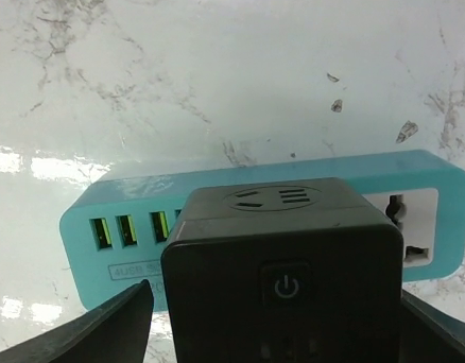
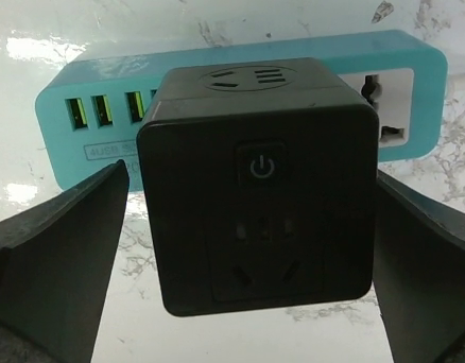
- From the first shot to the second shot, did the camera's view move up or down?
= down
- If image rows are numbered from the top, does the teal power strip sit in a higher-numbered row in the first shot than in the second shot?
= yes
